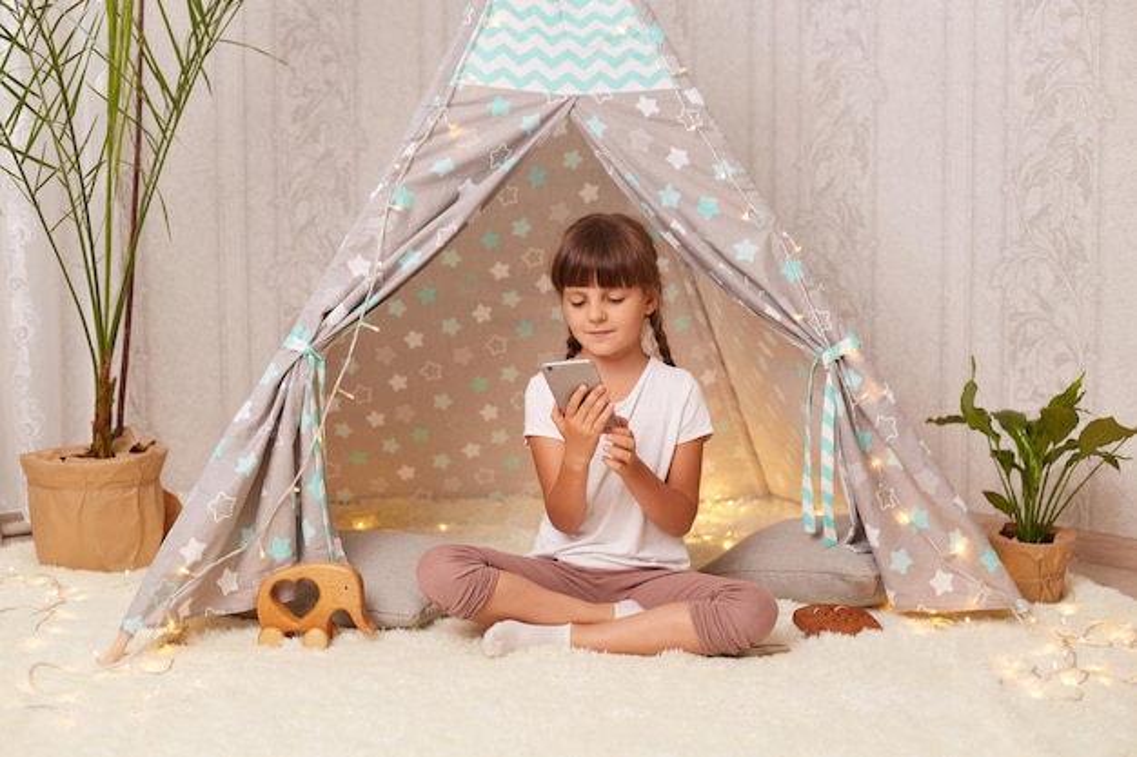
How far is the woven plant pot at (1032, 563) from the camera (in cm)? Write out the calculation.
Opposite edges: (988, 537), (1076, 537)
Physical size ≈ 16.7 cm
Apparent size = 1076 − 988 = 88 px
Focal length ≈ 1240 px
Distance from the camera = focal length × physical size ÷ apparent size = 1240 × 16.7 ÷ 88 = 235.3 cm
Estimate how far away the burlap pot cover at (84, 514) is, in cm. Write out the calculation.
Opposite edges: (28, 506), (166, 506)
Physical size ≈ 29.5 cm
Apparent size = 166 − 28 = 138 px
Distance from the camera = focal length × physical size ÷ apparent size = 1240 × 29.5 ÷ 138 = 265.1 cm
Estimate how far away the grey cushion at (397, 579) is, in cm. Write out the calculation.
Opposite edges: (340, 542), (446, 542)
Physical size ≈ 19.0 cm
Apparent size = 446 − 340 = 106 px
Distance from the camera = focal length × physical size ÷ apparent size = 1240 × 19.0 ÷ 106 = 222.3 cm
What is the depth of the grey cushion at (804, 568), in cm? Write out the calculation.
Opposite edges: (733, 545), (885, 600)
Physical size ≈ 30.5 cm
Apparent size = √((885 − 733)² + (600 − 545)²) = 162 px
Distance from the camera = focal length × physical size ÷ apparent size = 1240 × 30.5 ÷ 162 = 233.5 cm
